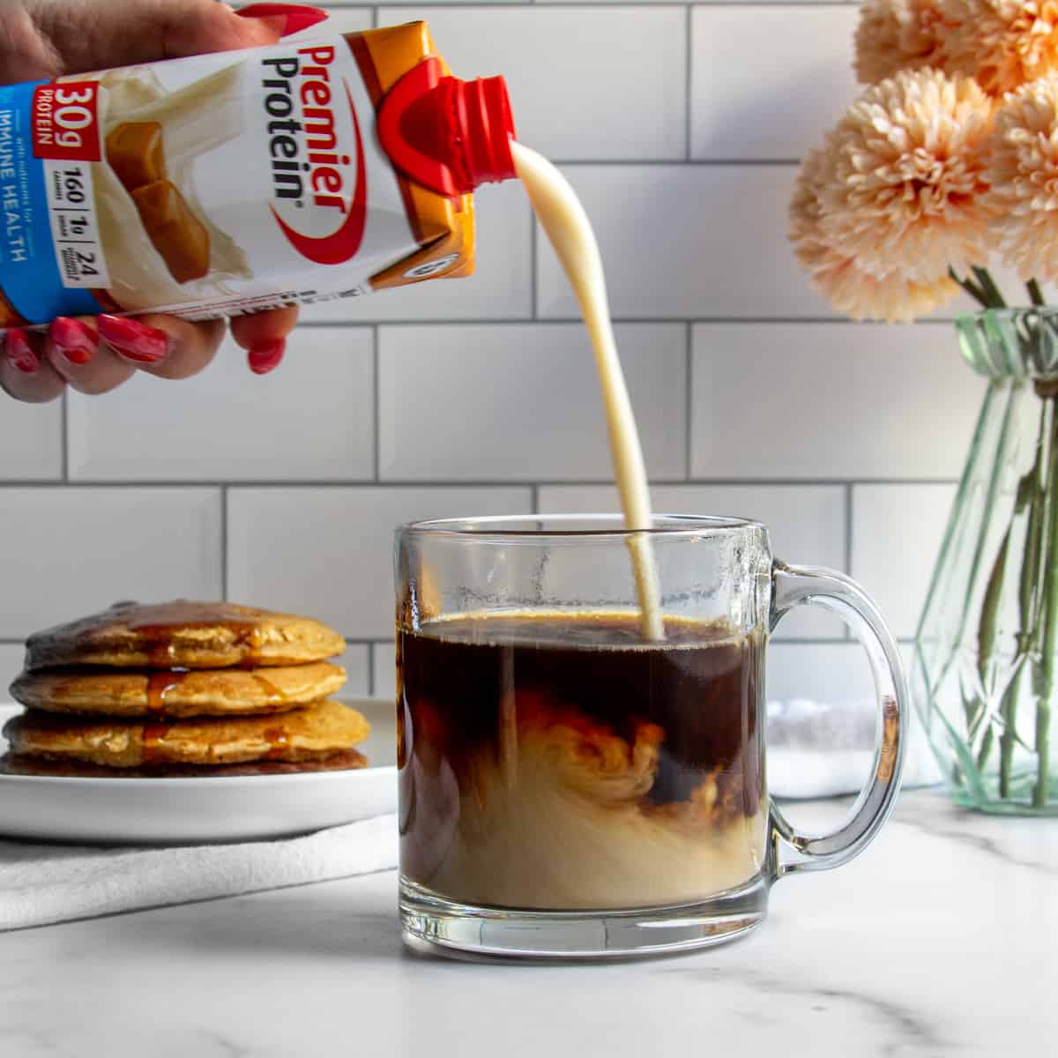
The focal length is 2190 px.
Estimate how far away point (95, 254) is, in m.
0.56
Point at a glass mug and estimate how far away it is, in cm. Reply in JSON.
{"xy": [603, 735], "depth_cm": 49.7}
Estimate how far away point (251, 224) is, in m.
0.55
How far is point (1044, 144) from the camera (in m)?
0.62
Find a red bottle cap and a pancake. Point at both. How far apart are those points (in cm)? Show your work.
Red bottle cap: pixel (448, 129), depth ≈ 53.6 cm
Pancake: pixel (179, 689), depth ≈ 60.7 cm
Difference across the image ≈ 16.2 cm
Depth difference = 60.7 − 53.6 = 7.1 cm
Straight-line distance = √(difference across the image² + depth difference²) = √(16.2² + 7.1²) = 17.7 cm
